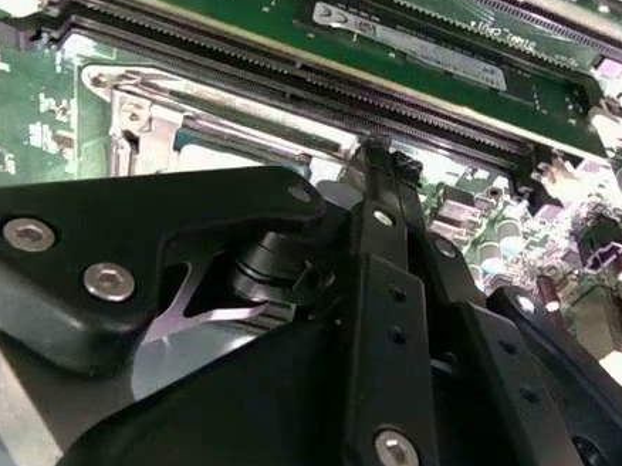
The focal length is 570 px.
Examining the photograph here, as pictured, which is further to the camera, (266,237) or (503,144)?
(503,144)

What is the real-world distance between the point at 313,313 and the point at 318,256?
14 millimetres

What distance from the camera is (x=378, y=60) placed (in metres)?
0.119

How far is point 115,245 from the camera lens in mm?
79

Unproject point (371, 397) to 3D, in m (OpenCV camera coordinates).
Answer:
(0.007, 0.020, 0.068)

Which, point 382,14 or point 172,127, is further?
point 172,127

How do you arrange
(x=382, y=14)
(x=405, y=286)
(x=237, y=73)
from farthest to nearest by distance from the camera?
(x=237, y=73) > (x=382, y=14) > (x=405, y=286)

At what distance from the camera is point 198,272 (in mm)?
99

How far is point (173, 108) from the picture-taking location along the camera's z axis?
163 millimetres

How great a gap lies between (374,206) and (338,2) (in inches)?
1.93

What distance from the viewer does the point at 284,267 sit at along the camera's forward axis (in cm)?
11.1

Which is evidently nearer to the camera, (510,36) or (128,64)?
(510,36)

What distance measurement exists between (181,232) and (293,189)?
0.031 meters

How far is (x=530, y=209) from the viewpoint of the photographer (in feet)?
0.522

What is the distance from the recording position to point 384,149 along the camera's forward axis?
0.160m

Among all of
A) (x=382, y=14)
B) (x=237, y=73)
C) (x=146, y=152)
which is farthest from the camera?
(x=146, y=152)

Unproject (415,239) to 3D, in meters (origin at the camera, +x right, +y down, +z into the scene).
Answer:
(0.023, 0.001, 0.125)

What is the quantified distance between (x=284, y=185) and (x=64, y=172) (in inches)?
4.56

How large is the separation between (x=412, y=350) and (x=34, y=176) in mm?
167

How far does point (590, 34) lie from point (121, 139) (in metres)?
0.133

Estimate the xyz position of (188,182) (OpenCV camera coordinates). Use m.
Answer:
(-0.021, -0.009, 0.099)

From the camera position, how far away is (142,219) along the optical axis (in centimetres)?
8.5

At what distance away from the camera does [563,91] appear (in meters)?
0.138
